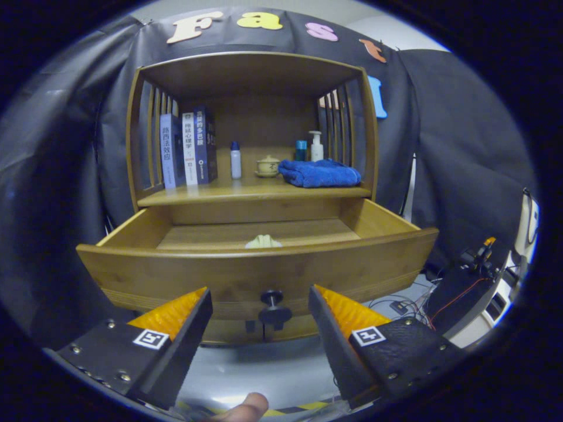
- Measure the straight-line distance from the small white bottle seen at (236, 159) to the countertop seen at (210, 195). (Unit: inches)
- Roughly 10.3 in.
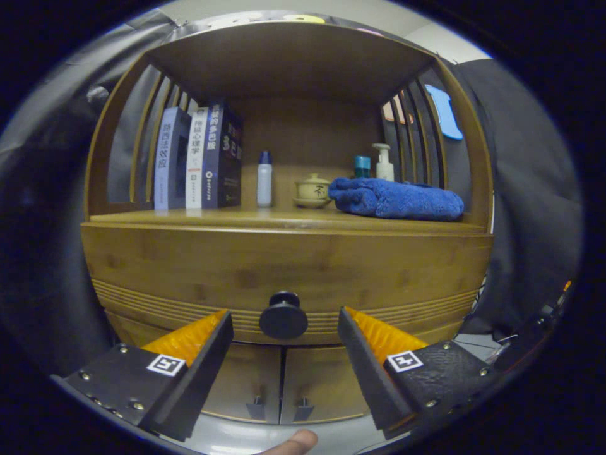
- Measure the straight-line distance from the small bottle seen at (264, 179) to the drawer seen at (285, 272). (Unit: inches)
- Roughly 11.7 in.
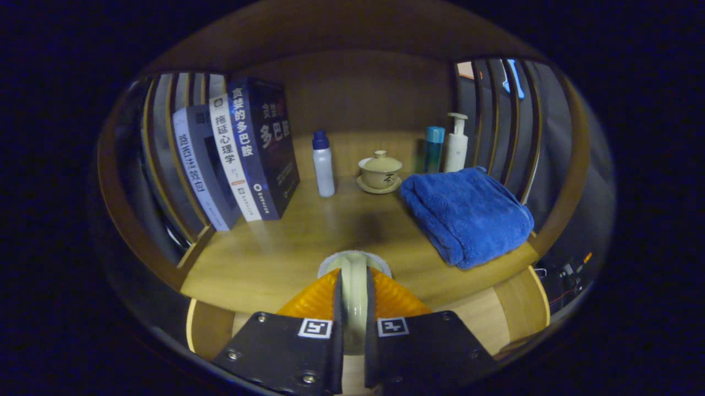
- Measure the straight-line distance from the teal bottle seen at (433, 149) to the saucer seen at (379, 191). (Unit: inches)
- Roughly 5.9 in.
